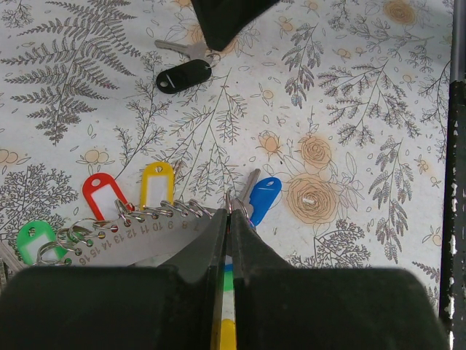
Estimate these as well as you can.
> Reply with right or left: which side of the green key at (33, 240) is the yellow key at (157, 182) on in the image?
right
> With respect to the green key at (33, 240), what is the relative position of the red key at (102, 195) along the camera's left/right, up/down and forward/back axes? A rough figure will do.
right 4 cm; up 3 cm; forward 2 cm
> Starting from the green key at (33, 240), which way in the image do you go to reach the yellow key at (157, 182): up or down?
up
> Is advancing the gripper 6 cm too little to take its fingertips up to the yellow key at (157, 182)? True or false?
false
